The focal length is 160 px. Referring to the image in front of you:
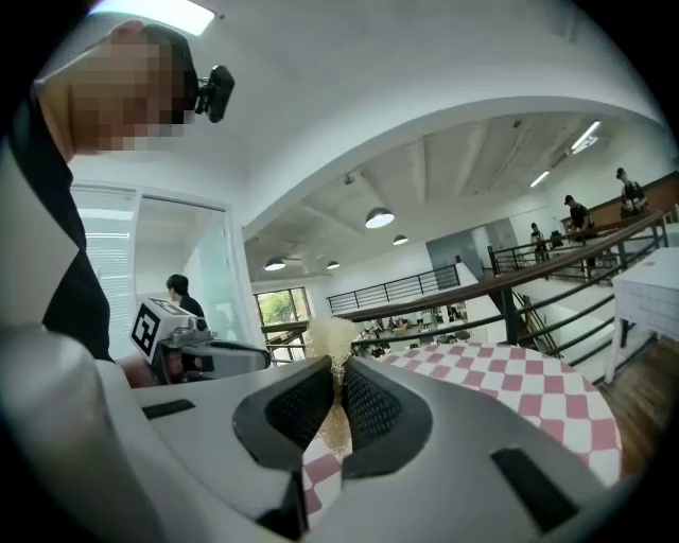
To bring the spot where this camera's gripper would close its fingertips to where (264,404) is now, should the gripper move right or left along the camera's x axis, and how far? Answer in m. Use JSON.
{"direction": "left", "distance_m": 0.022}

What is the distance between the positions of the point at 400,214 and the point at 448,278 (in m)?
2.85

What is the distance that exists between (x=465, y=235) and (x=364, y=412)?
21.710 ft

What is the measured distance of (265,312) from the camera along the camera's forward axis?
4.72m

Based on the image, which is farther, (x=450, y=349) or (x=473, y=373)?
(x=450, y=349)

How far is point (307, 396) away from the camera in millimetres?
74

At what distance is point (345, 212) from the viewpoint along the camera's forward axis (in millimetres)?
4108

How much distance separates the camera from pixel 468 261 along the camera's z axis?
4.72 metres

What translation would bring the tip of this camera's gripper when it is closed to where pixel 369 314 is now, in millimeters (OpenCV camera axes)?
(202, 221, 921)

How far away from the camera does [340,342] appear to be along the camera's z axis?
0.10 metres

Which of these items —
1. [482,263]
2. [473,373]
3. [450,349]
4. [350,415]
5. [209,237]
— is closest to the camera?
[350,415]

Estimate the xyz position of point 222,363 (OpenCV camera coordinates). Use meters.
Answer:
(-0.131, 0.100, 0.137)

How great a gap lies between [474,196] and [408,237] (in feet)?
9.11

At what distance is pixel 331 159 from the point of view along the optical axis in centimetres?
97.7

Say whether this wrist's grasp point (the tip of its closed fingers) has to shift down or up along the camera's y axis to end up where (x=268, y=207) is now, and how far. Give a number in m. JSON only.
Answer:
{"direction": "up", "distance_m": 0.636}

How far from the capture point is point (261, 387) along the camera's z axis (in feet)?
0.18

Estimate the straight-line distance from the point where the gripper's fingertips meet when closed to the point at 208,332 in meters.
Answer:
0.22

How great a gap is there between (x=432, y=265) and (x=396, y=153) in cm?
400.4

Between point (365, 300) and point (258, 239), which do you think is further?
point (365, 300)

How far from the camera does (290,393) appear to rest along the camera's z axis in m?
0.06

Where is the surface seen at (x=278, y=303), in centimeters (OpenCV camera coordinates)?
(-209.6, 103.0, 509.0)

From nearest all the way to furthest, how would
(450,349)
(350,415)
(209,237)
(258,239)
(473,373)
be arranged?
(350,415) < (473,373) < (450,349) < (209,237) < (258,239)

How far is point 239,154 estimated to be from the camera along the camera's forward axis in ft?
5.01

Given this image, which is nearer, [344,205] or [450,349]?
[450,349]

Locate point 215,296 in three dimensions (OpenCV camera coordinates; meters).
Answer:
(-1.115, 0.206, 1.195)

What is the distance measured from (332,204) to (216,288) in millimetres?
3158

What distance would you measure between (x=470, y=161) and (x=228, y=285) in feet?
17.36
